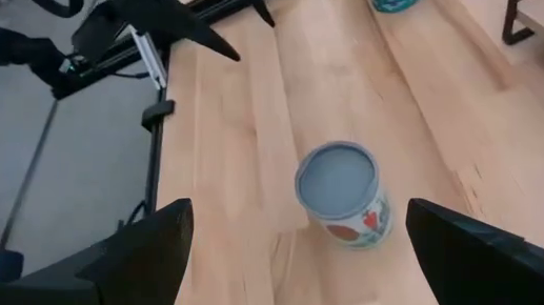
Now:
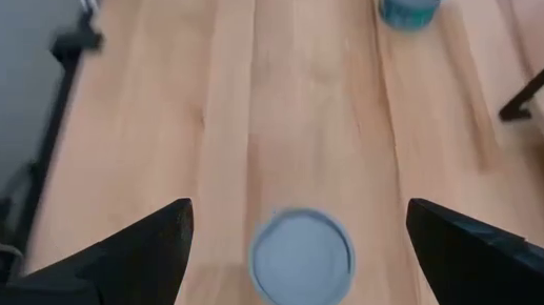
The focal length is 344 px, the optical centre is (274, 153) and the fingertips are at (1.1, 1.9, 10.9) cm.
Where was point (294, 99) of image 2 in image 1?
[321, 94]
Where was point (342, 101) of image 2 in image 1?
[361, 81]
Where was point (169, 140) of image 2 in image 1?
[233, 154]
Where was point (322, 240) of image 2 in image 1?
[353, 164]
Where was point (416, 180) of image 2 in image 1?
[440, 115]
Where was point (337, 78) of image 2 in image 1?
[352, 67]
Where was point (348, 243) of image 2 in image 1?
[373, 162]
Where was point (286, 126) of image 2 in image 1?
[320, 115]
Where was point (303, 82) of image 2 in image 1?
[325, 80]
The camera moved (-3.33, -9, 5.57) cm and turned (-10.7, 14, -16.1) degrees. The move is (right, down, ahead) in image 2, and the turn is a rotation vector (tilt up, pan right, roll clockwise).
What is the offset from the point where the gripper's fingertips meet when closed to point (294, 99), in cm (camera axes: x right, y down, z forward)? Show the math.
Match in image 1: (321, 94)
Lens distortion: small
Corrected for the turn = (321, 94) rotated by (10.7, -14, 16.1) degrees = (262, 31)
Shift in y = 31 - 99 = -68 px
Pixels from centre = 31 - 153 = -122 px
Depth = (focal length * move down - pixels from centre * move ahead) / shift = (344 * (-9) - (-122) * 5.57) / (-68) = (-3096 - (-679.54)) / (-68) = -2416.46 / (-68) = 35.5 cm
Right of the camera = (x - centre x) * depth / focal length = (294 - 274) * 35.5 / 344 = 2.1 cm
Down from the camera = (y - centre y) * depth / focal length = (99 - 153) * 35.5 / 344 = -5.6 cm
Offset = (right, down, depth) - fingertips = (2.1, -5.6, 35.5) - (1.1, 1.9, 10.9) = (1.0, -7.5, 24.6) cm
Between the fingers? no
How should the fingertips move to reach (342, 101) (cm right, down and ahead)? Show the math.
Match in image 1: (361, 81)
Lens distortion: small
Corrected for the turn = (361, 81) rotated by (10.7, -14, 16.1) degrees = (304, 31)
Shift in y = 31 - 101 = -70 px
Pixels from centre = 31 - 153 = -122 px
Depth = (focal length * move down - pixels from centre * move ahead) / shift = (344 * (-9) - (-122) * 5.57) / (-70) = (-3096 - (-679.54)) / (-70) = -2416.46 / (-70) = 34.5 cm
Right of the camera = (x - centre x) * depth / focal length = (342 - 274) * 34.5 / 344 = 6.8 cm
Down from the camera = (y - centre y) * depth / focal length = (101 - 153) * 34.5 / 344 = -5.2 cm
Offset = (right, down, depth) - fingertips = (6.8, -5.2, 34.5) - (1.1, 1.9, 10.9) = (5.7, -7.1, 23.6) cm
Between the fingers? no
